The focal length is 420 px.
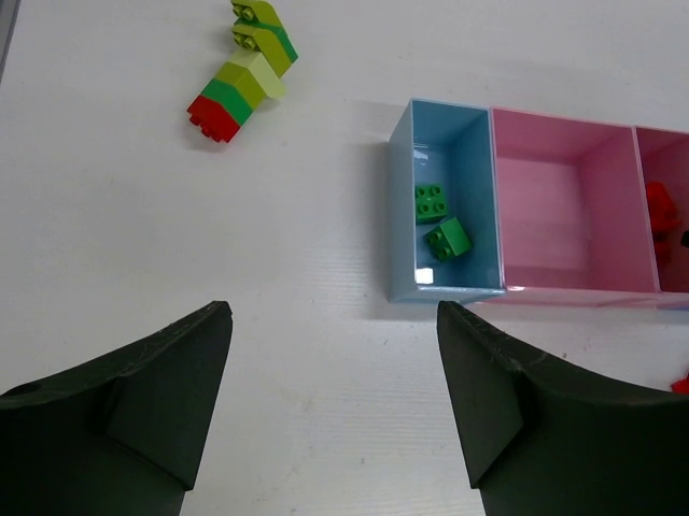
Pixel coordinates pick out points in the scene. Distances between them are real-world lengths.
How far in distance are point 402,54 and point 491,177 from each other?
0.189m

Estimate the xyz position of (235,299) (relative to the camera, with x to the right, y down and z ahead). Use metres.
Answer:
(-0.096, 0.030, 0.359)

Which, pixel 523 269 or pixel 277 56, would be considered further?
pixel 523 269

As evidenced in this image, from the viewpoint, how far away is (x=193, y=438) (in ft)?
0.376

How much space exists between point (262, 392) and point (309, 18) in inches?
14.78

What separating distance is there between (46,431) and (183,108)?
38.5cm

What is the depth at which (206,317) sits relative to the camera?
127 millimetres

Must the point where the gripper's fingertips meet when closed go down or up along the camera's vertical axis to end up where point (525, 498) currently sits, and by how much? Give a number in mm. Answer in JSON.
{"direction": "down", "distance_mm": 28}

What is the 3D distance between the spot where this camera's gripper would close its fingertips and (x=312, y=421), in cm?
23.1

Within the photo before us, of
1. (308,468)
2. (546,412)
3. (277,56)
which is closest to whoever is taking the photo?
(546,412)

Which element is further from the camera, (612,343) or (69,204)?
(612,343)

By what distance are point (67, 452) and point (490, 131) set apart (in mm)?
374

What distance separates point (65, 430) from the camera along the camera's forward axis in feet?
0.210

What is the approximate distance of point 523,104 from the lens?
0.466 metres

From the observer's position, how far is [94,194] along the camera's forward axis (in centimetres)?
35.6

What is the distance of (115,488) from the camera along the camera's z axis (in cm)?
7.8

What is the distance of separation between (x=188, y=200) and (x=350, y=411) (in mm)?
231

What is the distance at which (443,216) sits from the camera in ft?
1.313

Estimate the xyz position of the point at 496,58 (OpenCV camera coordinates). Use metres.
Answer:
(0.169, -0.233, 0.474)

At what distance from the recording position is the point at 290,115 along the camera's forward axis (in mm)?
408

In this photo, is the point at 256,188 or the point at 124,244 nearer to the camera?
the point at 124,244

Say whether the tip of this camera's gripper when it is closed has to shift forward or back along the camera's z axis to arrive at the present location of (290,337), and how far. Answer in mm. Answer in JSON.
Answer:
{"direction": "forward", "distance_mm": 211}

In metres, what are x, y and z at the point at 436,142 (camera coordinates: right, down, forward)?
(0.089, -0.122, 0.421)

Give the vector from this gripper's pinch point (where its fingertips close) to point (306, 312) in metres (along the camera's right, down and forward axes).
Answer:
(-0.030, 0.026, 0.219)

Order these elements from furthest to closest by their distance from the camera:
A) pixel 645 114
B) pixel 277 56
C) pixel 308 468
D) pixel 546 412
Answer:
pixel 645 114 > pixel 277 56 > pixel 308 468 > pixel 546 412

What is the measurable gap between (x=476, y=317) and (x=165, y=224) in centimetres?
31.2

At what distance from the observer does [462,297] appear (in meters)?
0.350
